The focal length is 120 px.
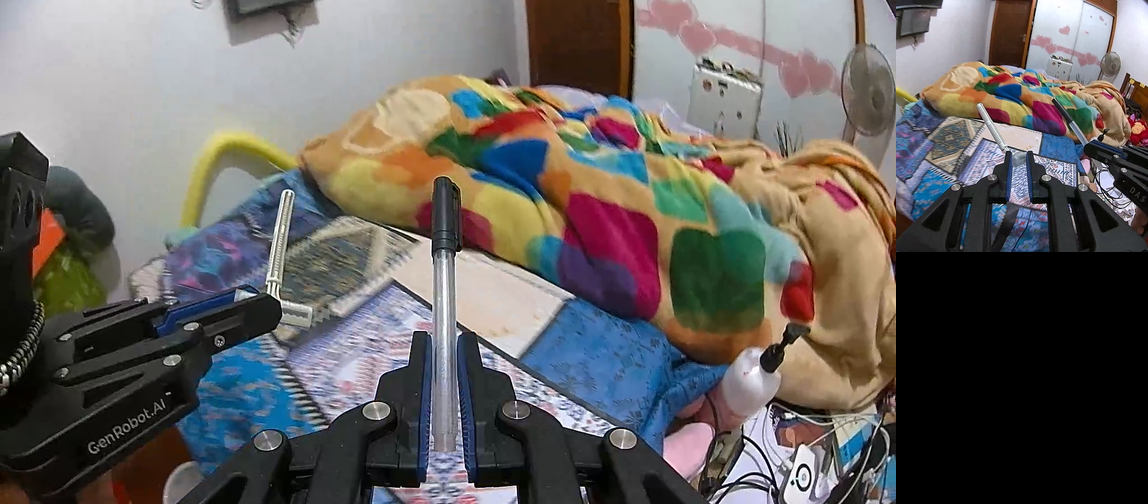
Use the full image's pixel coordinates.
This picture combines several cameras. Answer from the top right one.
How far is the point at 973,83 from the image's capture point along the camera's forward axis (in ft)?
1.919

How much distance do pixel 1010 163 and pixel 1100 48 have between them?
2.490 m

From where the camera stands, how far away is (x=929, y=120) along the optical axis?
0.403m

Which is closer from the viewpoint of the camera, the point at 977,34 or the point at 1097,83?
the point at 1097,83

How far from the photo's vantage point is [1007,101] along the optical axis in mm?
521

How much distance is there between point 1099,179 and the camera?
380mm

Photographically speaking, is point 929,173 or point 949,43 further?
point 949,43

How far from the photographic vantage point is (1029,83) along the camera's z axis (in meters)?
0.857

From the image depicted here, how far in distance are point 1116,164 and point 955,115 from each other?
56.7 cm

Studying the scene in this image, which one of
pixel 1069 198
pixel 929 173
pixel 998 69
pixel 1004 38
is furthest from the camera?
pixel 1004 38

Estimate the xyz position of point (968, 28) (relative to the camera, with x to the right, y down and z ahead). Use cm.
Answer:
(-89.7, -166.7, 136.1)

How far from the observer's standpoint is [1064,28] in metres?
1.406

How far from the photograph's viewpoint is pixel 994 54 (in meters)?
2.392

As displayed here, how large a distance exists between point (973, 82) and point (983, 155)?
44.2cm

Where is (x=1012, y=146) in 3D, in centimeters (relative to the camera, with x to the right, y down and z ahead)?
(-3.1, 6.5, 38.0)

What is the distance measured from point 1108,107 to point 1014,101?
20.48 inches

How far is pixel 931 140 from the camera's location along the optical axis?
0.336 meters
